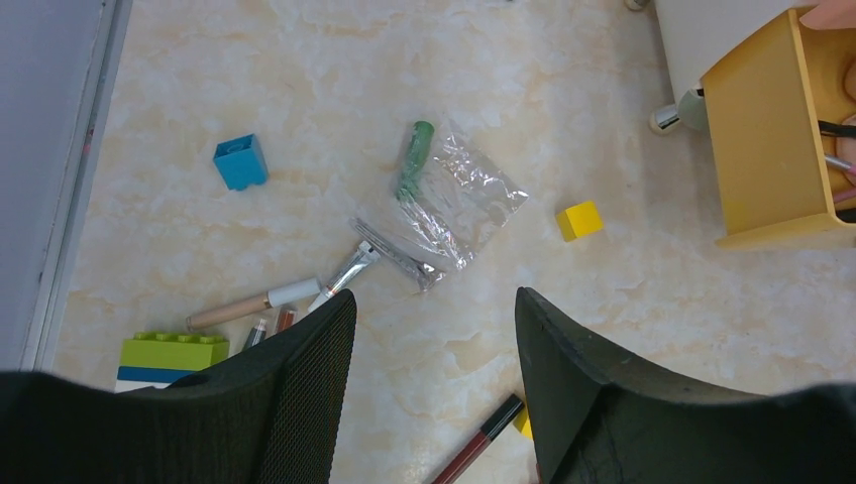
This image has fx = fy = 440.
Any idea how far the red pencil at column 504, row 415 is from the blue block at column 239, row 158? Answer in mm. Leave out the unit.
287
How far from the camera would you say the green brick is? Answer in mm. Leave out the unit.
310
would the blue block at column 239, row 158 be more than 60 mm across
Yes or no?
no
